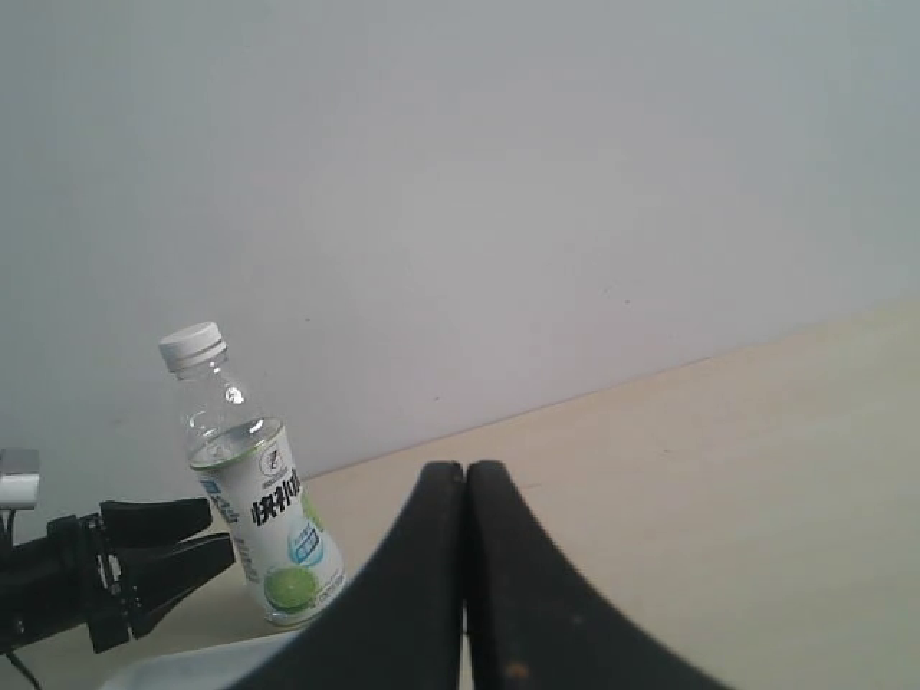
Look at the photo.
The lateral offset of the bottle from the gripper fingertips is 12.9 centimetres left.
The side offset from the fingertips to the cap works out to 16.4 centimetres left.
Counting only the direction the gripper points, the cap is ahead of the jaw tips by 31.1 centimetres.
